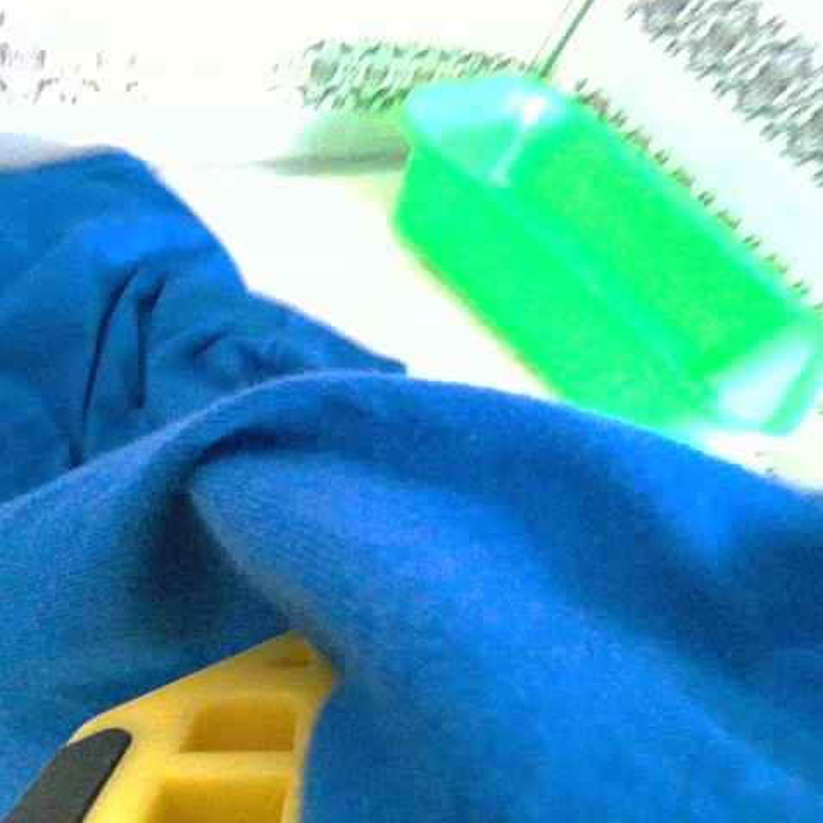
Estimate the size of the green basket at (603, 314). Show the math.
True size ≈ 35.7 cm
Opposite edges: (414, 92), (772, 434)
Size in the image = √((772 − 414)² + (434 − 92)²) = 495 px
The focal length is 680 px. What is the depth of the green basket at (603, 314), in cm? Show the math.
Depth = focal length × true size / size in the image = 680 × 35.7 / 495 = 49.0 cm
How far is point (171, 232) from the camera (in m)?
0.434
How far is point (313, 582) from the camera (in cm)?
6.8
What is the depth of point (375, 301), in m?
0.514
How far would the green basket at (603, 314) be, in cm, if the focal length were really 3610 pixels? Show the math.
Depth = focal length × true size / size in the image = 3610 × 35.7 / 495 = 260.4 cm
